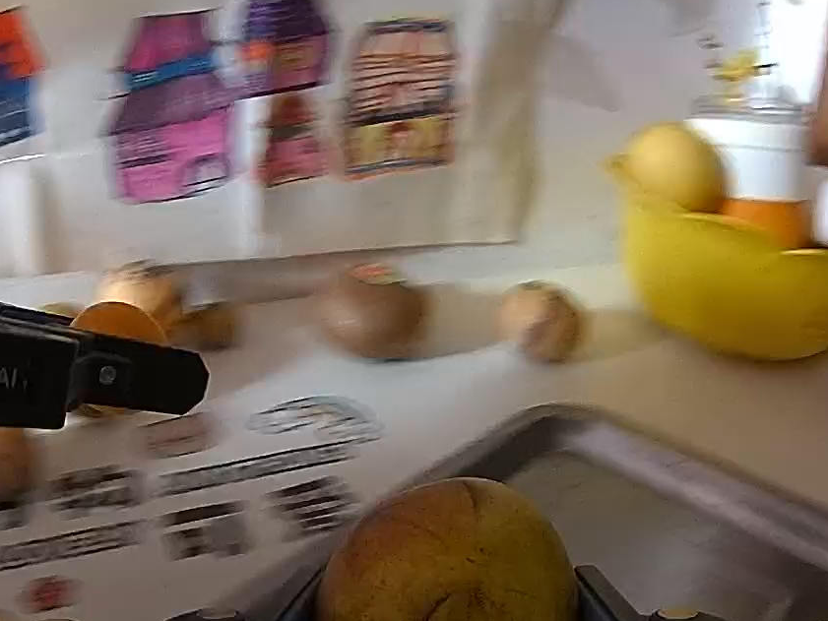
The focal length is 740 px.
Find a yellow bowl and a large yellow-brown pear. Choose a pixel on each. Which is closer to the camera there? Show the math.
Yellow bowl: pixel (745, 299), depth ~ 40.3 cm
Large yellow-brown pear: pixel (447, 614), depth ~ 10.5 cm
Compare the depths: 10.5 < 40.3
Answer: large yellow-brown pear
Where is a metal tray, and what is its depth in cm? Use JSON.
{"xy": [814, 545], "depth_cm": 29.4}
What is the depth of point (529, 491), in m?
0.326
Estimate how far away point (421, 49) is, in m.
0.413
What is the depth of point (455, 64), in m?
0.427
